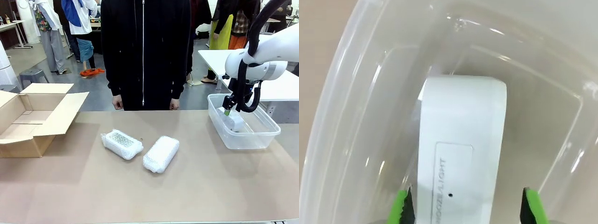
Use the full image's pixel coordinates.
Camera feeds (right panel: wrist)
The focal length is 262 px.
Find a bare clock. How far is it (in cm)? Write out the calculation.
Location: (456, 172)
Edge pixels: (417, 165), (496, 175)
Apparent size = sqrt((496 - 417)^2 + (175 - 165)^2) = 80 px
Physical size: about 4.7 cm
Depth = focal length * physical size / apparent size = 262 * 4.7 / 80 = 15.4 cm
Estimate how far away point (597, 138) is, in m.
0.214
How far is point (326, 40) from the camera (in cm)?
20.6
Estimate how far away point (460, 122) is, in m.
0.145
